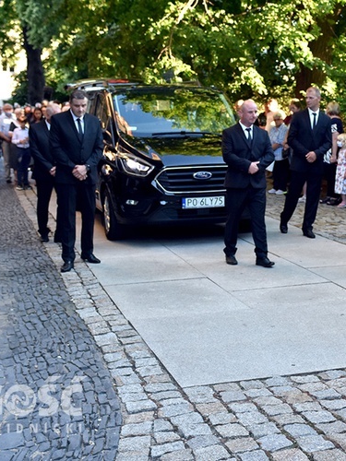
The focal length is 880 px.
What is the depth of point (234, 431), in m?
4.855
